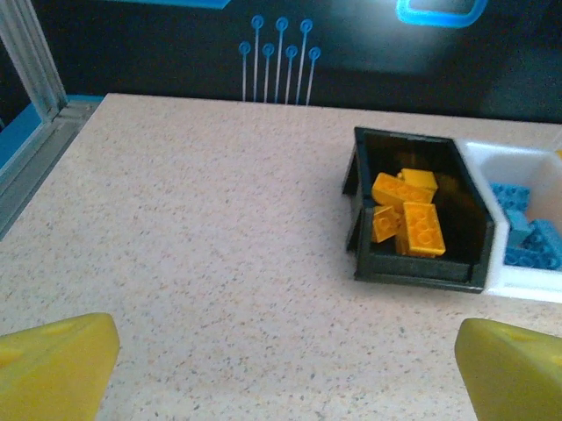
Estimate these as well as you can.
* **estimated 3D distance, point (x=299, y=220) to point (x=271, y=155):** 12.7 centimeters.
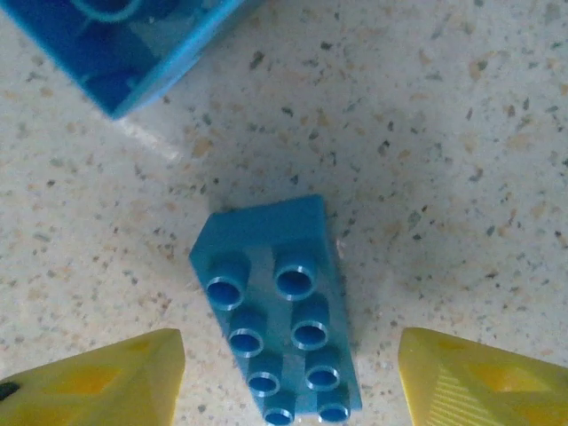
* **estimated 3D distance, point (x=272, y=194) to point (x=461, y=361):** 5.6 centimeters.
